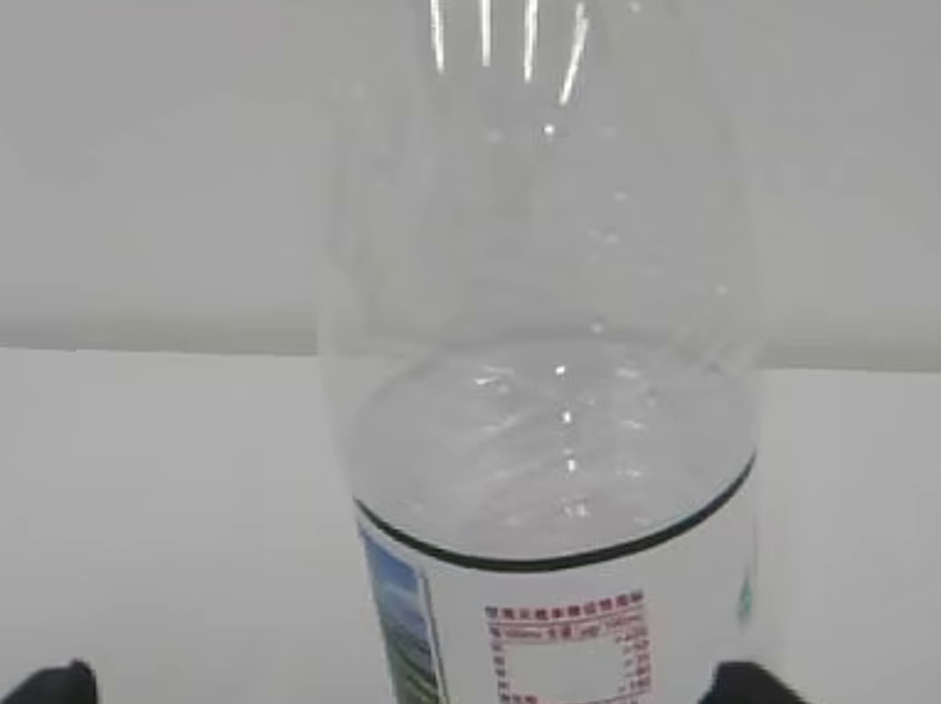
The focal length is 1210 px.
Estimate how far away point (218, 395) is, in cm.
46.7
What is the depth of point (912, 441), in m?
0.38
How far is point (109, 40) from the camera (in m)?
0.44
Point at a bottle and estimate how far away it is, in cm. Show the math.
Position in the image: (570, 609)
Edge pixels: (352, 486), (749, 482)
Apparent size = sqrt((749 - 352)^2 + (486 - 482)^2) = 397 px
Physical size: about 5.7 cm
Distance = focal length * physical size / apparent size = 1210 * 5.7 / 397 = 17.4 cm
